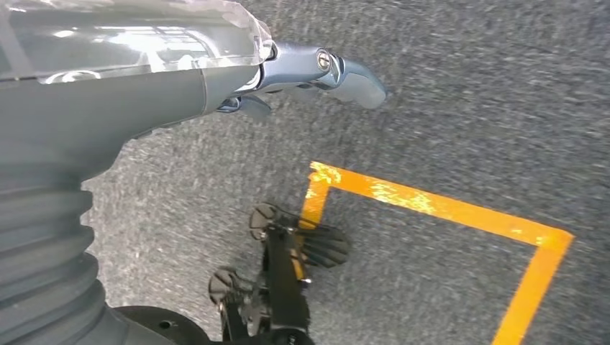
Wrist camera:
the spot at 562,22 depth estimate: 14.4 inches.
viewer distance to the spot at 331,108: 17.5 inches.
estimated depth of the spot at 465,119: 16.0 inches.
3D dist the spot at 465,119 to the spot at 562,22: 5.9 inches.
